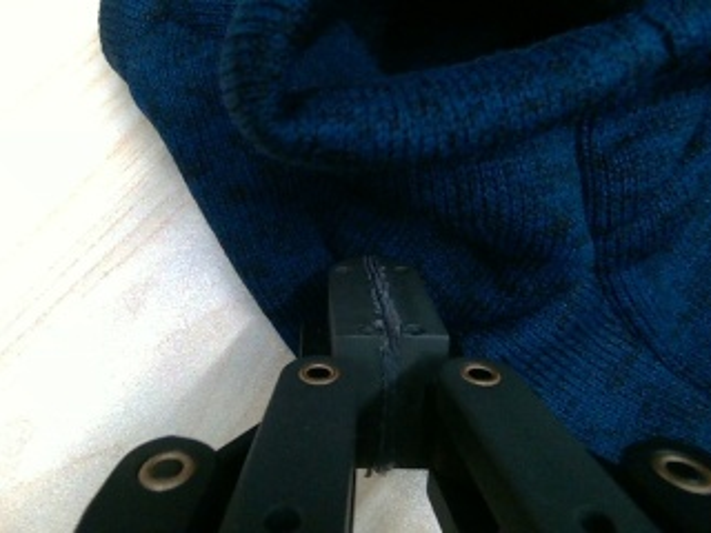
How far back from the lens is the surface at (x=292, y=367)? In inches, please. It's about 2.9 inches away.
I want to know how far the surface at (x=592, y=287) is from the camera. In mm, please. Looks like 100 millimeters.
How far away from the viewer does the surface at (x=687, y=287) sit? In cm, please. Looks like 10.5 centimeters.
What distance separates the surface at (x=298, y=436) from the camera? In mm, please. Its depth is about 59 millimeters.
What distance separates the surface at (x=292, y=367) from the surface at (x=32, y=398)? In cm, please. Approximately 7.4 centimeters.
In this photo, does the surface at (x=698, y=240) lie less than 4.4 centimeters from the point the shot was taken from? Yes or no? No
